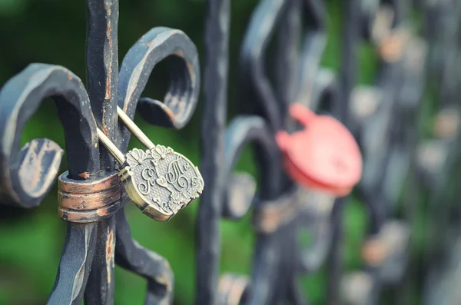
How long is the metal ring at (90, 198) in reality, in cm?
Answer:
It's 3.7 cm long.
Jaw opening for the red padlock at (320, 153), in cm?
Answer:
5.9 cm
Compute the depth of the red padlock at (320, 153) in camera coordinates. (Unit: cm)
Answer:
That's 69.2 cm.
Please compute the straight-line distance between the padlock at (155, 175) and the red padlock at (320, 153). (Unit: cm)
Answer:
Around 25.6 cm.
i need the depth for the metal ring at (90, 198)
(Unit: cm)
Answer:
The camera is 46.2 cm from the metal ring at (90, 198).
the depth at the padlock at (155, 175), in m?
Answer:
It's 0.462 m away.
